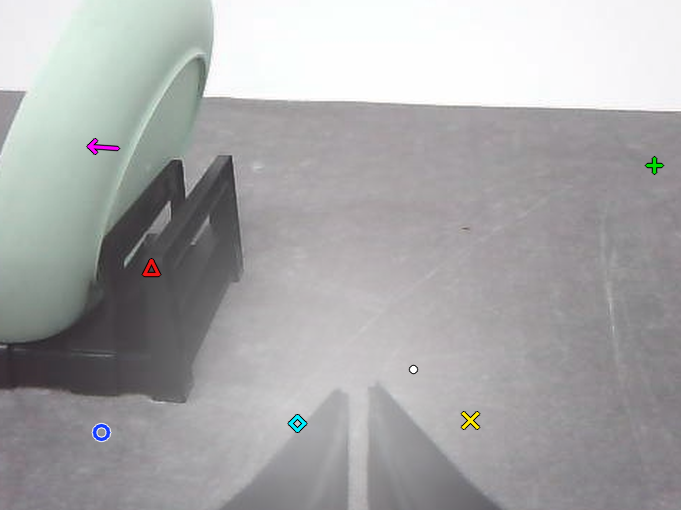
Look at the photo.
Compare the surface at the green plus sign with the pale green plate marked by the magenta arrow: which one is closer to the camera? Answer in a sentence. The pale green plate marked by the magenta arrow is in front.
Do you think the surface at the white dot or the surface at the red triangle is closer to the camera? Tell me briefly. Going with the surface at the red triangle.
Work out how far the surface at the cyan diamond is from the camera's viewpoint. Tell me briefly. About 288 millimeters from the camera.
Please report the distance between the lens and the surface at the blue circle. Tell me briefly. Somewhere near 285 millimeters.
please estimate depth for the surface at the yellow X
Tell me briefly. About 289 millimeters.
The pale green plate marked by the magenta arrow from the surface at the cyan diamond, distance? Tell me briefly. Straight line: 146 millimeters.
